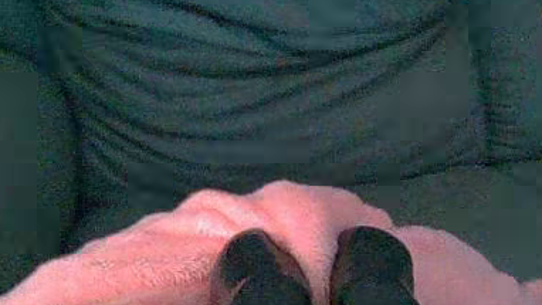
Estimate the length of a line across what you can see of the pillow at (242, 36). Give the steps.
Actual span ~ 47.2 cm
Edge pixels: (53, 46), (465, 26)
Apparent span = sqrt((465 - 53)**2 + (46 - 26)**2) = 412 px
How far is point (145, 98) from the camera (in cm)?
57.8
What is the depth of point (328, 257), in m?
0.098
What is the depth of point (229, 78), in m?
0.580
